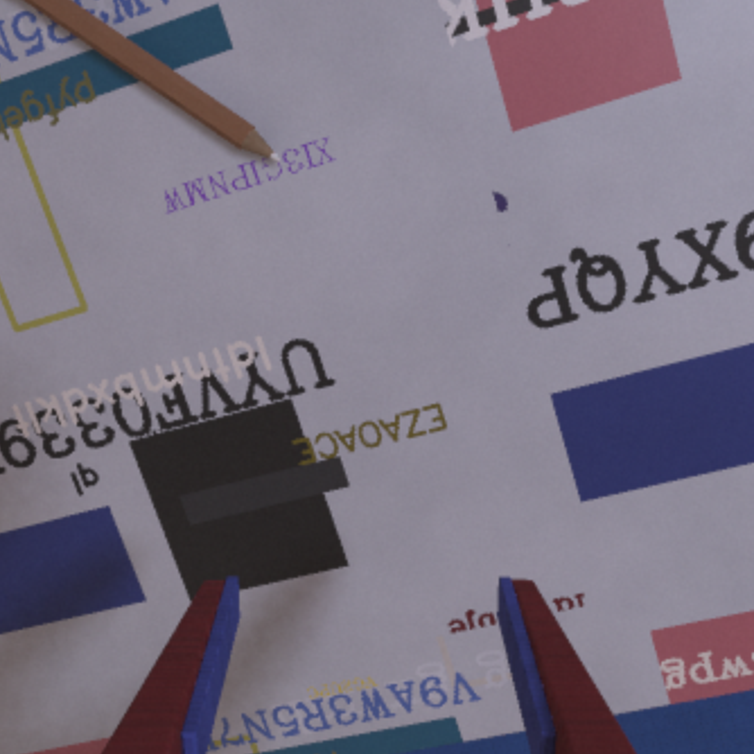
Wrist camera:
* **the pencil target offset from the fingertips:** 0.06 meters to the left / 0.09 meters up / 0.09 meters forward
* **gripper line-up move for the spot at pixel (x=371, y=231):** 0.00 meters to the right / 0.05 meters up
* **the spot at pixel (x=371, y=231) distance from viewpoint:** 0.21 meters
